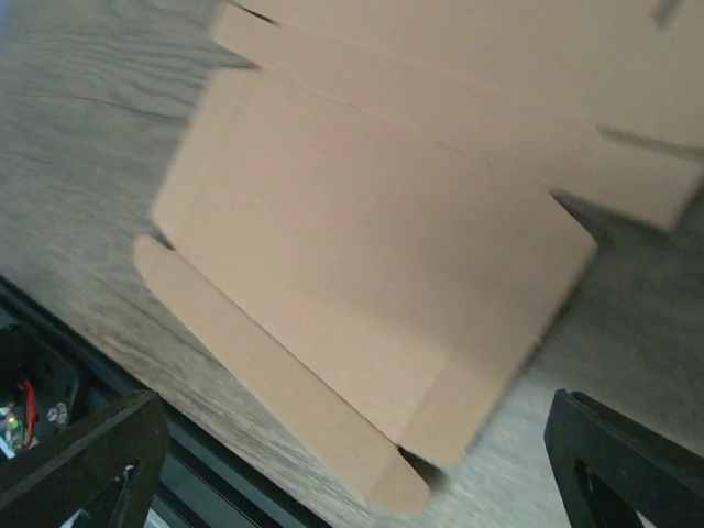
the brown cardboard box near (372,281) offset left or right of the fingertips (cm; count left as positive): -0.8
forward end effector travel left to the brown cardboard box near (372,281) (cm): 12.0
